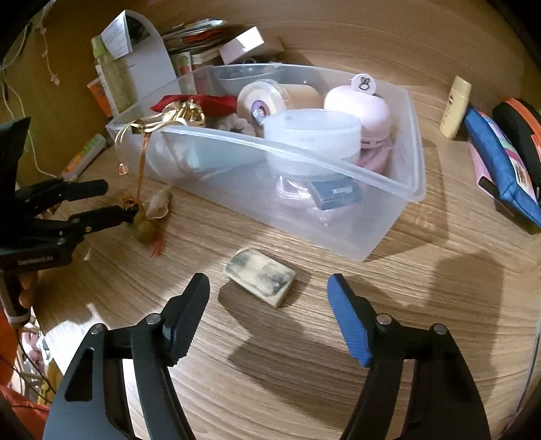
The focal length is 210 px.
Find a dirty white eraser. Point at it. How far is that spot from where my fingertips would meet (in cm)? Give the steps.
Where the fingertips would meet: pixel (268, 282), depth ~ 12.9 cm
Dirty white eraser: pixel (259, 272), depth ~ 12.1 cm
Ahead = object depth - fingertip depth = 12.1 - 12.9 = -0.8 cm
Right of the fingertips ~ -0.5 cm
Down from the fingertips ~ -0.8 cm
Straight-line distance = sqrt(ahead**2 + right**2 + down**2) = sqrt((-0.8)**2 + (-0.5)**2 + (-0.8)**2) = 1.2 cm
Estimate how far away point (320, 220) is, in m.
0.115
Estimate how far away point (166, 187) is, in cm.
19.2
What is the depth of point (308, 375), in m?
0.092
